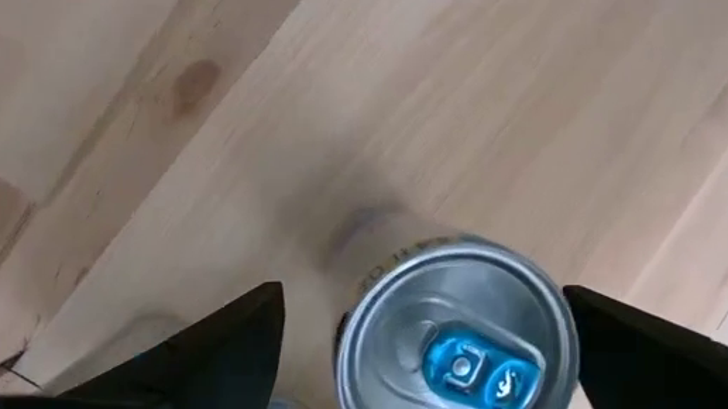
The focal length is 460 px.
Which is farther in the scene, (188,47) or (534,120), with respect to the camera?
(188,47)

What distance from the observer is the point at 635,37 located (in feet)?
0.765

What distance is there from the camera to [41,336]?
0.212 m

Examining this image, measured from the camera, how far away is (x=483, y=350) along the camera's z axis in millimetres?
96

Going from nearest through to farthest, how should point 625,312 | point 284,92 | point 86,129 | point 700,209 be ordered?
point 625,312
point 284,92
point 86,129
point 700,209

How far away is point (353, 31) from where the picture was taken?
0.722 feet

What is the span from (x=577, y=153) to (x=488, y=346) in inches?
6.74

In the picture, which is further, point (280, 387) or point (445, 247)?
point (280, 387)

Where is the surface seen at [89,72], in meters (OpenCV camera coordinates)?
(-0.145, -0.070, 0.252)

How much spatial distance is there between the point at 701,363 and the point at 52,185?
0.289m

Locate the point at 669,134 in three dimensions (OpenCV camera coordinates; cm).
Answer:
(16.5, -3.8, 23.7)

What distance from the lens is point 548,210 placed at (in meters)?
0.234

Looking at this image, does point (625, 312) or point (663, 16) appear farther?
point (663, 16)

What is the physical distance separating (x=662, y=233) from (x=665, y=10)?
0.452 feet

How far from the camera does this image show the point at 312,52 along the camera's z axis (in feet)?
0.718

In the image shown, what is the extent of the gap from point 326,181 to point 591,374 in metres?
0.152

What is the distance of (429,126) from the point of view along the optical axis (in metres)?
0.226

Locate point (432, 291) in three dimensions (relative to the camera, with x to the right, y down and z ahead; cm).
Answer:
(1.5, 1.9, 9.7)

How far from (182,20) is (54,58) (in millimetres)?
69

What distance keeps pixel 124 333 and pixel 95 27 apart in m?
0.160

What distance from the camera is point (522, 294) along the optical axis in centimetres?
9.9

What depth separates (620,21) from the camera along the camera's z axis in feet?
0.762

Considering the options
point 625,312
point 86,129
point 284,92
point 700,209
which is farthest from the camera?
point 700,209
